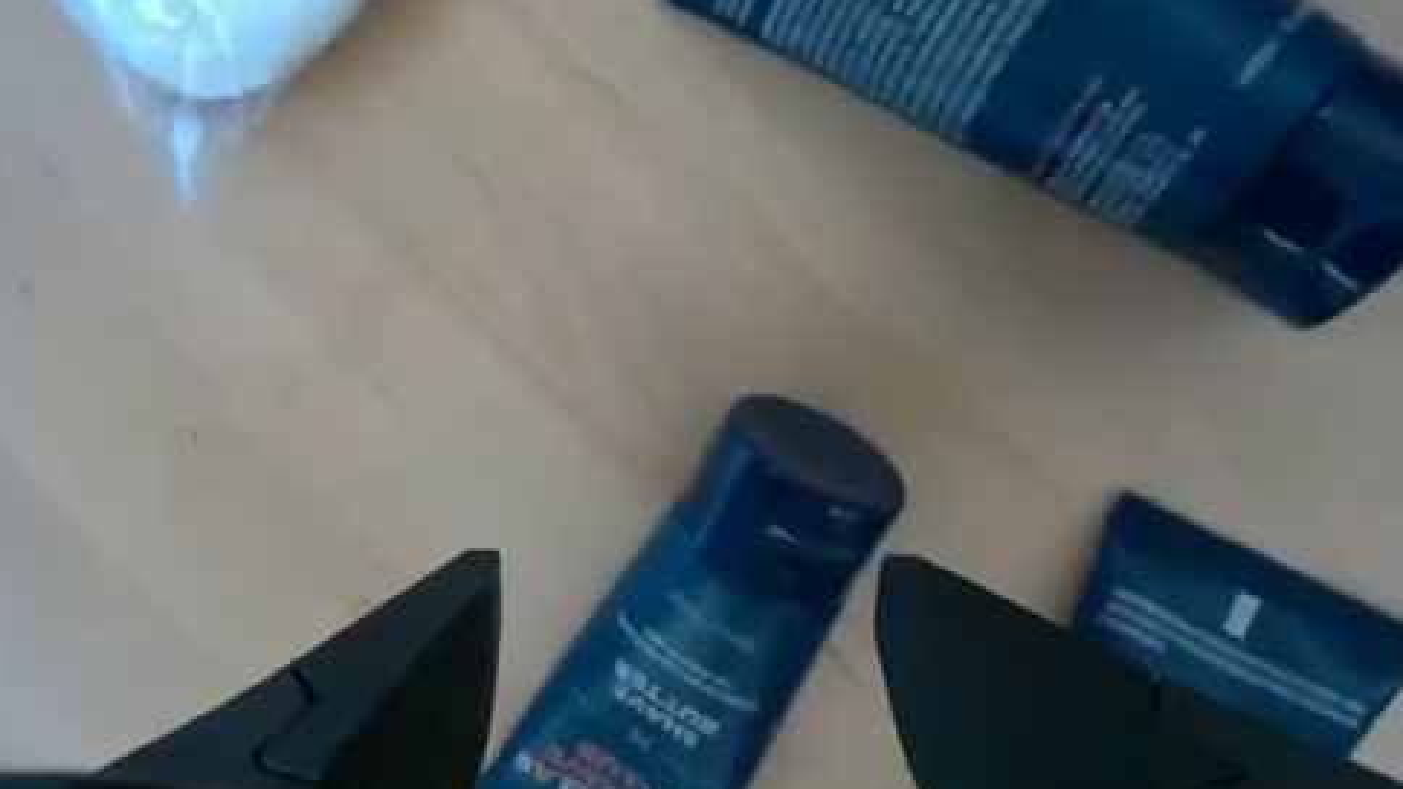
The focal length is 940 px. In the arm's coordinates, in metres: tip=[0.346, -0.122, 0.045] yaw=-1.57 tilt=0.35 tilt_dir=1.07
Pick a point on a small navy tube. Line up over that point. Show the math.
Small navy tube: pixel (714, 645)
Spot straight below the gripper: (729, 531)
Offset right in the picture ≈ -0.002 m
Offset up in the picture ≈ -0.019 m
Picture right, in the arm's axes = (cos(yaw), sin(yaw)) = (cos(-1.57), sin(-1.57)) = (0.001, -1.000)
Picture up, in the arm's axes = (-sin(yaw), cos(yaw)) = (1.000, 0.001)
Move = offset right × picture right + offset up × picture up = -0.002 × (0.001, -1.000) + (-0.019) × (1.000, 0.001) = (-0.019, 0.002) m
Goal = tip + move = (0.346, -0.122) + (-0.019, 0.002) = (0.327, -0.120) m
Distance to move = √((-0.019)² + 0.002²) = 0.019 m
Lined up before moving (within 0.02 m)? 0.019 < 0.02, so yes
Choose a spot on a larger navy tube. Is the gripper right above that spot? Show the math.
Larger navy tube: pixel (1068, 73)
Spot straight below the gripper: (729, 531)
Offset right in the picture ≈ 0.039 m
Offset up in the picture ≈ 0.061 m
Picture right, in the arm's axes = (cos(yaw), sin(yaw)) = (cos(-1.57), sin(-1.57)) = (0.001, -1.000)
Picture up, in the arm's axes = (-sin(yaw), cos(yaw)) = (1.000, 0.001)
Move = offset right × picture right + offset up × picture up = 0.039 × (0.001, -1.000) + 0.061 × (1.000, 0.001) = (0.061, -0.039) m
Goal = tip + move = (0.346, -0.122) + (0.061, -0.039) = (0.407, -0.161) m
Distance to move = √(0.061² + (-0.039)²) = 0.072 m
Lined up (within 0.02 m)? 0.072 ≥ 0.02, so no
